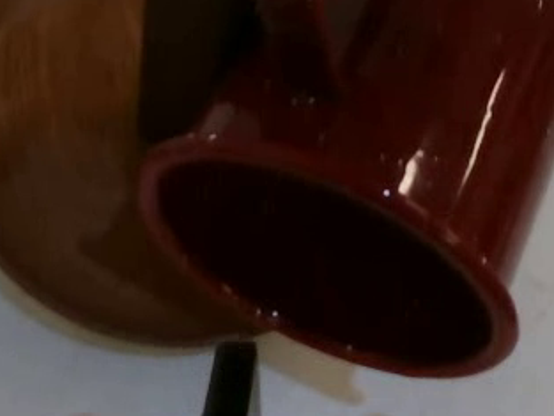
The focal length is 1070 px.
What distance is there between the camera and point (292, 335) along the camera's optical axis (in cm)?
29.4

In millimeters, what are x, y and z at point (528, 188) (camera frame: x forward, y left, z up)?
(242, -57, 4)

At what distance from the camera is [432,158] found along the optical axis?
22.5 centimetres

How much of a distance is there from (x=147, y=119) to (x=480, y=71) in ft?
0.365

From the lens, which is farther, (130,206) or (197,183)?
(130,206)

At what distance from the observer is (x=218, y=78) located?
10.26 inches

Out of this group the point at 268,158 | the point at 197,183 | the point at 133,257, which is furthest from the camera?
the point at 133,257

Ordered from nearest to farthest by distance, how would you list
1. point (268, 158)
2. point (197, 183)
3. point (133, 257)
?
point (268, 158) < point (197, 183) < point (133, 257)

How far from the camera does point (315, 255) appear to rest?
0.297 m

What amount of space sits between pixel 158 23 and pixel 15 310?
0.118 meters

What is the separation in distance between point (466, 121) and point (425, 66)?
1.5 cm

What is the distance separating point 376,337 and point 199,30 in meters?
0.097

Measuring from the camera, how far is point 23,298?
332mm

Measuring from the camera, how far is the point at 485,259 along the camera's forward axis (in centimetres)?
22.6

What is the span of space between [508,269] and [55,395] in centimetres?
15.3

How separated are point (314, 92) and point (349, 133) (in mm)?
13

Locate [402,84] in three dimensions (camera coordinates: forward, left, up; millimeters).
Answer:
(230, -27, 27)

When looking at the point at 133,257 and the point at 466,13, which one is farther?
the point at 133,257

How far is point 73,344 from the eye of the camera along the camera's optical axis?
0.329 meters

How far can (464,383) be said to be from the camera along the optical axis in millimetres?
342

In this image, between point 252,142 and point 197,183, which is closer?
point 252,142

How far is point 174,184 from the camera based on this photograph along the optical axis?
264mm

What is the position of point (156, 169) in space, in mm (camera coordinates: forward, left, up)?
(250, 28, 9)
